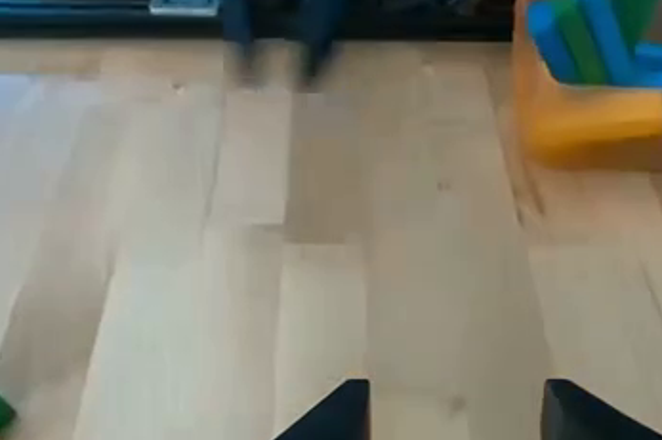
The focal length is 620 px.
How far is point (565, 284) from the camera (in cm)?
35.0
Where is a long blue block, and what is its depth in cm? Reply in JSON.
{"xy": [538, 16], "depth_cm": 36.1}
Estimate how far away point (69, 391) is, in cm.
30.0
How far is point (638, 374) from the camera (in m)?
0.319
